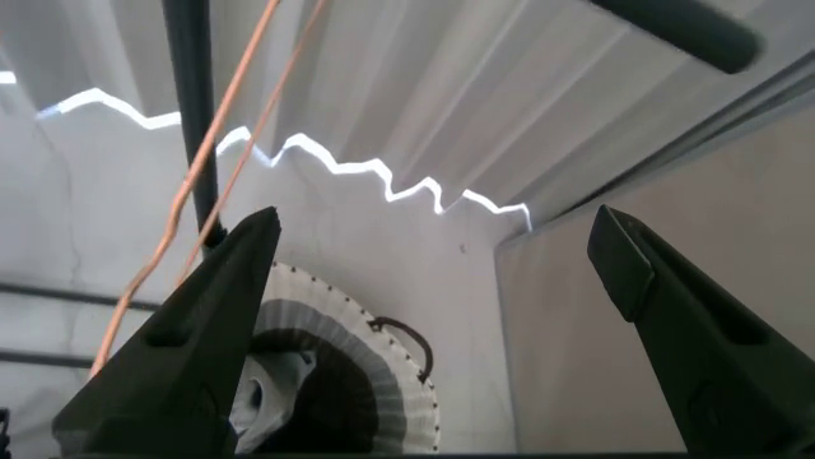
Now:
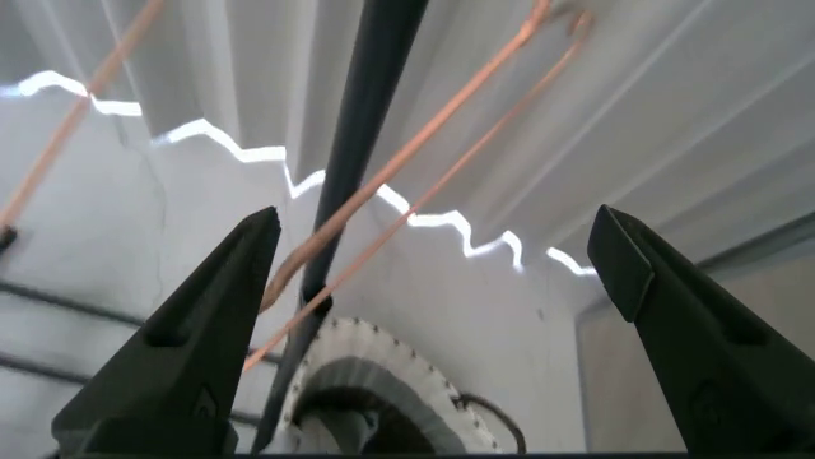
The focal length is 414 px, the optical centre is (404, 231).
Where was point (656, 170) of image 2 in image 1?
[547, 105]
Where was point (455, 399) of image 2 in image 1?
[371, 323]
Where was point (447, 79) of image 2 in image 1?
[345, 27]
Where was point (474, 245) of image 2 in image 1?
[395, 190]
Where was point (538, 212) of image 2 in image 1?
[450, 153]
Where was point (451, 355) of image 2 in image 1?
[380, 292]
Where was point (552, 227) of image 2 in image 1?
[465, 169]
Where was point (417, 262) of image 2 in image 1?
[341, 210]
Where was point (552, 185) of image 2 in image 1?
[458, 126]
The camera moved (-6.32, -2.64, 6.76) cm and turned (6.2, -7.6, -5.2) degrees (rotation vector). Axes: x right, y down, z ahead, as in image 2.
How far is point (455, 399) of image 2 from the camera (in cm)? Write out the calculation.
Same point in image 1: (371, 323)
Lens distortion: small
Corrected for the turn = (371, 323) rotated by (-6.2, 7.6, 5.2) degrees = (415, 370)
Parallax in x = 415 - 455 = -40 px
Pixels from centre = 415 - 404 = 11 px
Depth = (focal length * move right - pixels from centre * move ahead) / parallax = (414 * (-6.32) - 11 * 6.76) / (-40) = (-2616.48 - 74.36) / (-40) = -2690.84 / (-40) = 67.3 cm
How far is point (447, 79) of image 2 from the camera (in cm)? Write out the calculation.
Same point in image 1: (345, 27)
Lens distortion: small
Corrected for the turn = (345, 27) rotated by (-6.2, 7.6, 5.2) degrees = (417, 79)
Parallax in x = 417 - 447 = -30 px
Pixels from centre = 417 - 404 = 13 px
Depth = (focal length * move right - pixels from centre * move ahead) / parallax = (414 * (-6.32) - 13 * 6.76) / (-30) = (-2616.48 - 87.88) / (-30) = -2704.36 / (-30) = 90.1 cm
